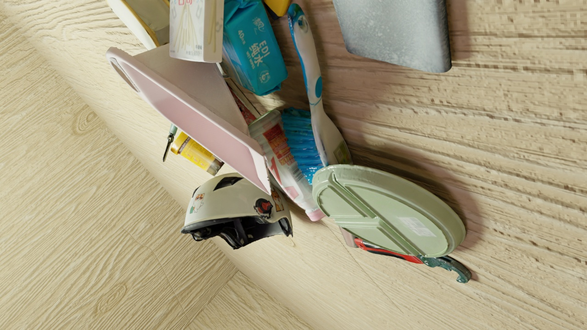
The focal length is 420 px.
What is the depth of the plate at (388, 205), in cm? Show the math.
Edge pixels: (312, 178), (464, 239)
True size ≈ 23.7 cm
Size in pixels = √((464 − 312)² + (239 − 178)²) = 164 px
Depth = focal length × true size ÷ size in pixels = 420 × 23.7 ÷ 164 = 60.7 cm
